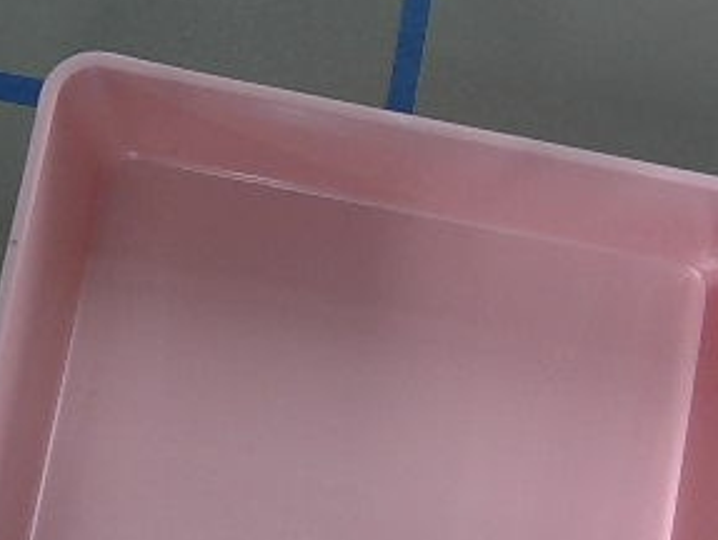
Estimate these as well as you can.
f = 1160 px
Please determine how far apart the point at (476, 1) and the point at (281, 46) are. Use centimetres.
about 7.5 centimetres
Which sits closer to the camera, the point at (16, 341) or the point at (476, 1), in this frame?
the point at (16, 341)
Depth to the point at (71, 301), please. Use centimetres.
about 38.9 centimetres
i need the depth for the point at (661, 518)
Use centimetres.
about 42.5 centimetres
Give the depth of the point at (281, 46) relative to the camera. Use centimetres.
about 41.7 centimetres
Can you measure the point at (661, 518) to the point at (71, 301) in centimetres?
about 22.4 centimetres
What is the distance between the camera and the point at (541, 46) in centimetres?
about 43.1 centimetres
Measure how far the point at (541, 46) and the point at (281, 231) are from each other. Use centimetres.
about 12.0 centimetres
